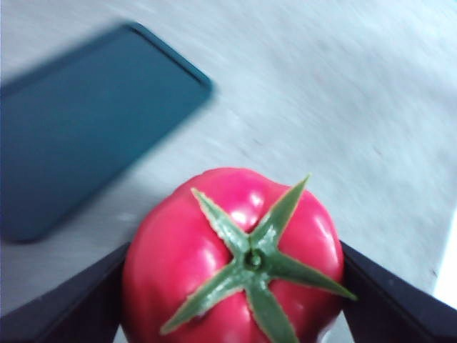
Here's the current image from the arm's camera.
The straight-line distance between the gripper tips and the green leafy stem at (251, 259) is 2.3 centimeters.
